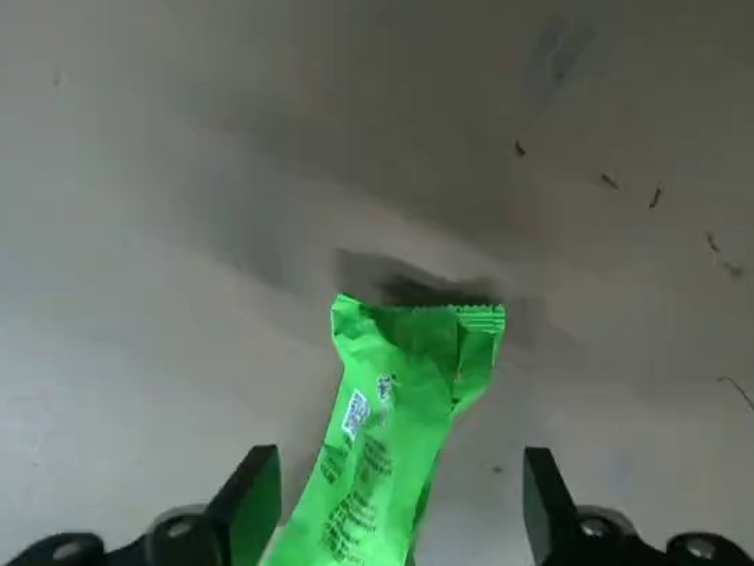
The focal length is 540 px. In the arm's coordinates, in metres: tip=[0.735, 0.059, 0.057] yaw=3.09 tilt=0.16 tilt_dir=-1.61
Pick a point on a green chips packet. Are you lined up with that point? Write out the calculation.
Green chips packet: at (418, 364)
Spot straight below the gripper: (405, 457)
Gap right in the picture: about 0.004 m
Gap up in the picture: about 0.026 m
Picture right, in the arm's axes = (cos(yaw), sin(yaw)) = (cos(3.09), sin(3.09)) = (-0.999, 0.052)
Picture up, in the arm's axes = (-sin(yaw), cos(yaw)) = (-0.052, -0.999)
Move = gap right * picture right + gap up * picture up = 0.004 * (-0.999, 0.052) + 0.026 * (-0.052, -0.999) = (-0.005, -0.026) m
New position = tip + move = (0.735, 0.059) + (-0.005, -0.026) = (0.730, 0.033) m
Length of the move = sqrt((-0.005)^2 + (-0.026)^2) = 0.026 m
Lined up (within 0.02 m)? 0.026 >= 0.02, so no
